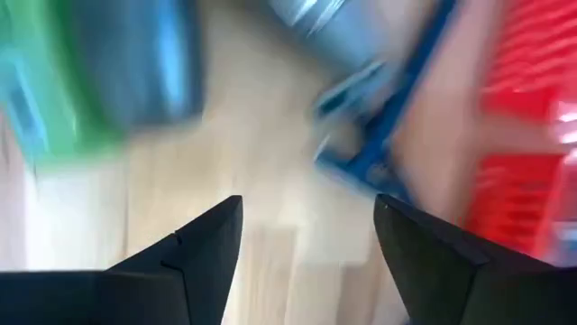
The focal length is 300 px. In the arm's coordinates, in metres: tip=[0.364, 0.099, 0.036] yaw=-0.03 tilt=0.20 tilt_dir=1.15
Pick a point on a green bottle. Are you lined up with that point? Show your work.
Green bottle: pixel (40, 81)
Where the gripper would land: (300, 183)
Error right in the image ≈ -0.099 m
Error up in the image ≈ 0.048 m
Image right, in the arm's axes = (cos(yaw), sin(yaw)) = (cos(-0.03), sin(-0.03)) = (1.000, -0.030)
Image up, in the arm's axes = (-sin(yaw), cos(yaw)) = (0.030, 1.000)
Move = error right × image right + error up × image up = -0.099 × (1.000, -0.030) + 0.048 × (0.030, 1.000) = (-0.098, 0.051) m
New position = tip + move = (0.364, 0.099) + (-0.098, 0.051) = (0.266, 0.150) m
Length of the move = √((-0.098)² + 0.051²) = 0.110 m
Lined up (within 0.02 m)? 0.110 ≥ 0.02, so no
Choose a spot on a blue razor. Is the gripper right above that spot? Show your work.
Blue razor: pixel (388, 117)
Where the gripper would land: (300, 183)
Error right in the image ≈ 0.044 m
Error up in the image ≈ 0.034 m
Image right, in the arm's axes = (cos(yaw), sin(yaw)) = (cos(-0.03), sin(-0.03)) = (1.000, -0.030)
Image up, in the arm's axes = (-sin(yaw), cos(yaw)) = (0.030, 1.000)
Move = error right × image right + error up × image up = 0.044 × (1.000, -0.030) + 0.034 × (0.030, 1.000) = (0.045, 0.033) m
New position = tip + move = (0.364, 0.099) + (0.045, 0.033) = (0.409, 0.132) m
Length of the move = √(0.045² + 0.033²) = 0.056 m
Lined up (within 0.02 m)? 0.056 ≥ 0.02, so no
